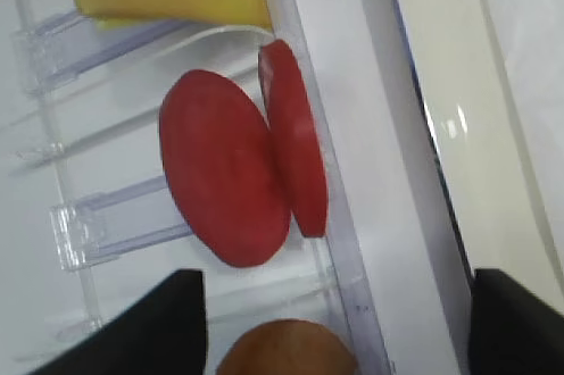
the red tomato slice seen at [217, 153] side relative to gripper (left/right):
Left
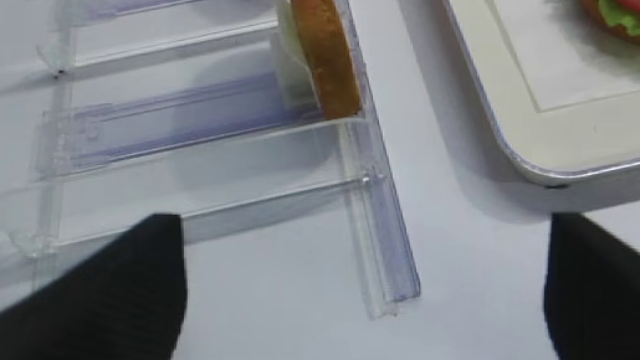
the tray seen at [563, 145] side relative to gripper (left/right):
Right
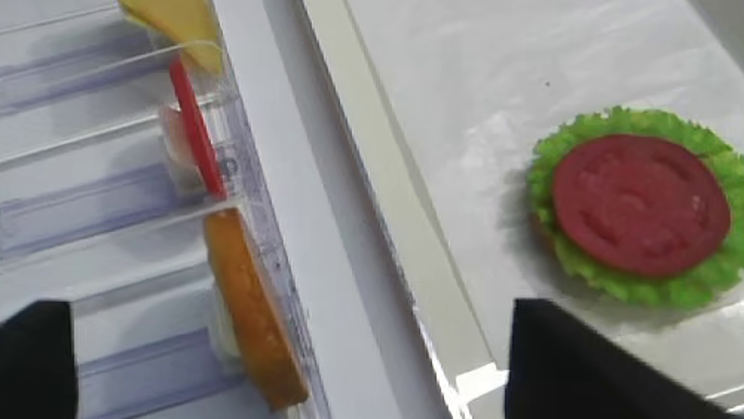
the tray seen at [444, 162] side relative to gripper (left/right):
Right
